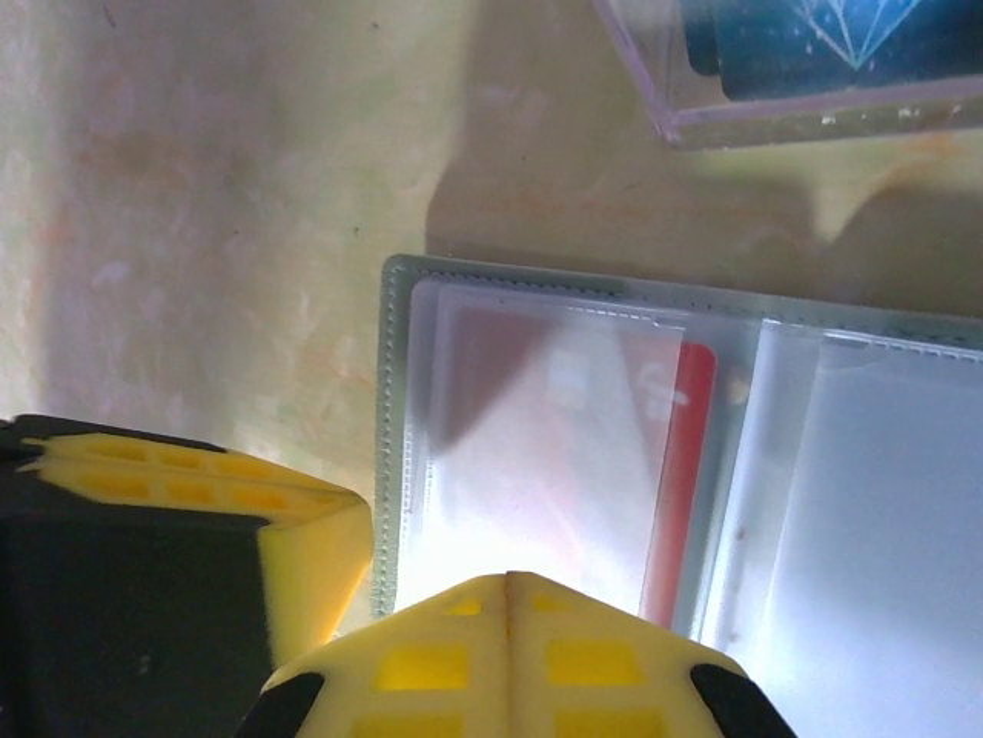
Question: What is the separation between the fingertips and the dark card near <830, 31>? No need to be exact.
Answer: The dark card near <830, 31> is 9 cm away.

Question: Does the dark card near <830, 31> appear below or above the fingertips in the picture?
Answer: In the picture, the dark card near <830, 31> is above the fingertips.

